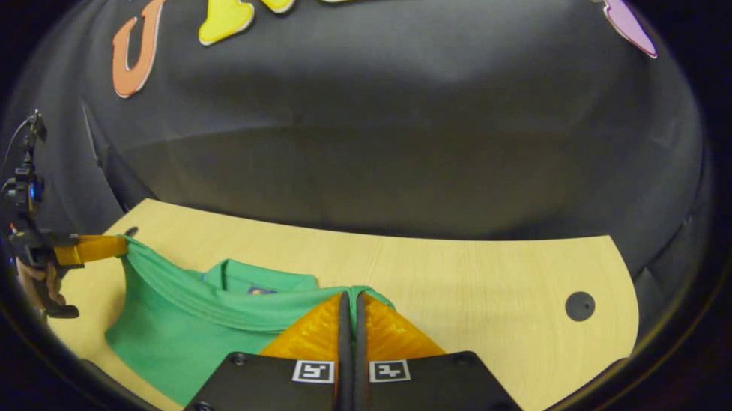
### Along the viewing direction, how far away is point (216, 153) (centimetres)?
32.8

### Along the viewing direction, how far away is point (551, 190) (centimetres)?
25.3

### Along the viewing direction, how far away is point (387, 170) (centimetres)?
29.0

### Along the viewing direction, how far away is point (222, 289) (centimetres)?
26.2

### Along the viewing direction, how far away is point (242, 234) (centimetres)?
37.2

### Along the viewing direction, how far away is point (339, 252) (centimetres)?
33.5

